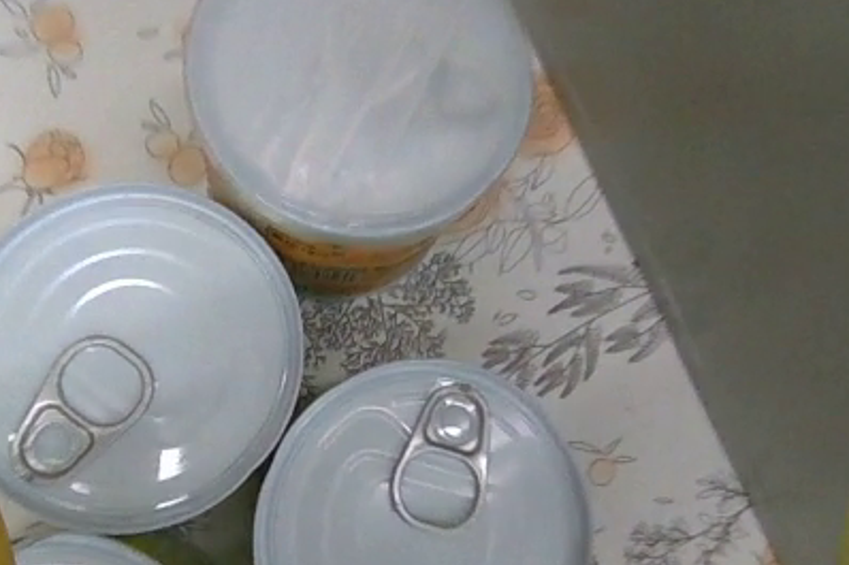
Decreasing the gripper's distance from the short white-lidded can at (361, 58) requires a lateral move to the left.
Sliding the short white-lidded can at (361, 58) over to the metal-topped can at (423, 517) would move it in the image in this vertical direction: down.
